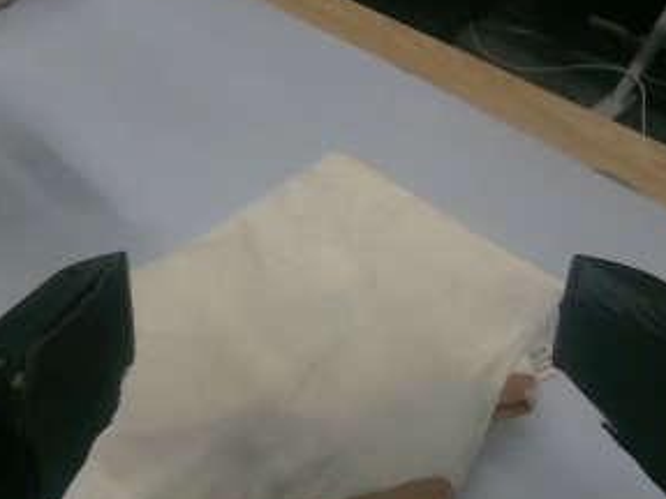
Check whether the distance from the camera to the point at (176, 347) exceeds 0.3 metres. no
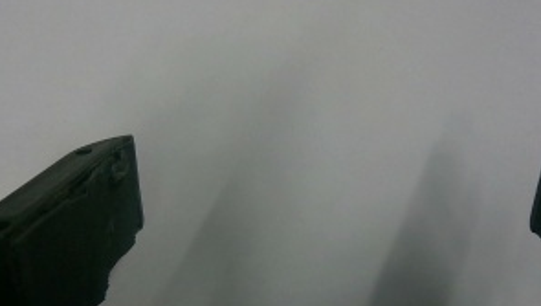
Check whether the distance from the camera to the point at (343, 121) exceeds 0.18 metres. no
